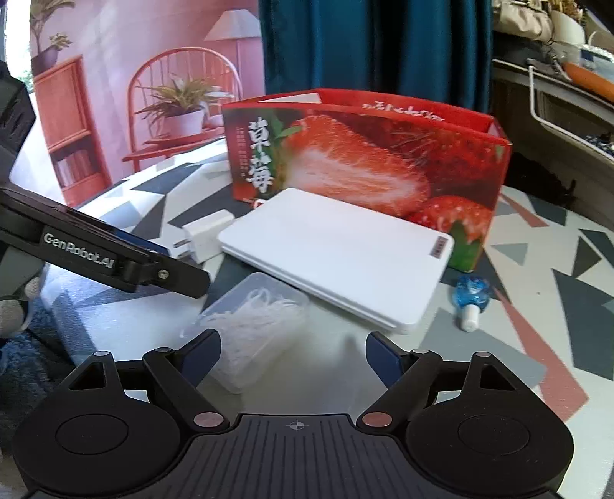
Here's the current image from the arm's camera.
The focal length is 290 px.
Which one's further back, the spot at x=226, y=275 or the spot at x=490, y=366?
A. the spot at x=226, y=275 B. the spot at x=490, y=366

A.

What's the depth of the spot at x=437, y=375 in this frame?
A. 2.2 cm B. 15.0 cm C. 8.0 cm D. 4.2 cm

C.

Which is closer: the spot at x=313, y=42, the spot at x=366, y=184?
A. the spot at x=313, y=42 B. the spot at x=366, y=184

B.

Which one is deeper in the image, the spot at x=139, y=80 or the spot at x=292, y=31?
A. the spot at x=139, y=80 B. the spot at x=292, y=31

A.

